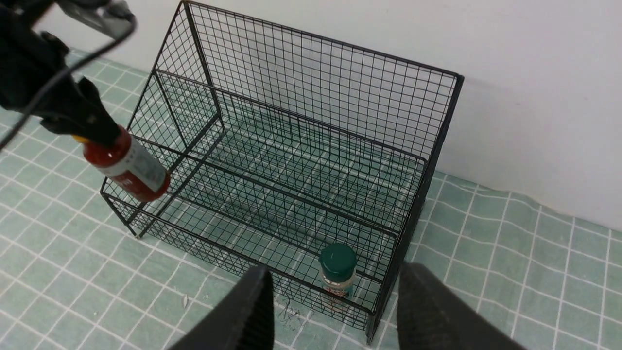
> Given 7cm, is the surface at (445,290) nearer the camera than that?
no
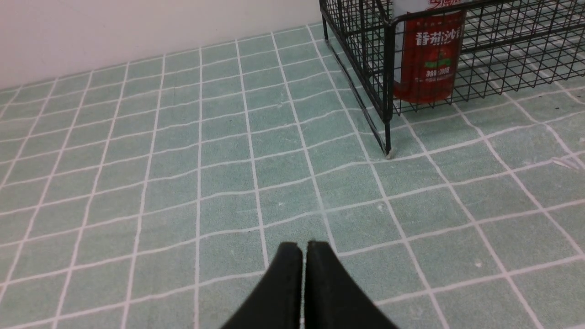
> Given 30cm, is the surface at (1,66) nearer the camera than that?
no
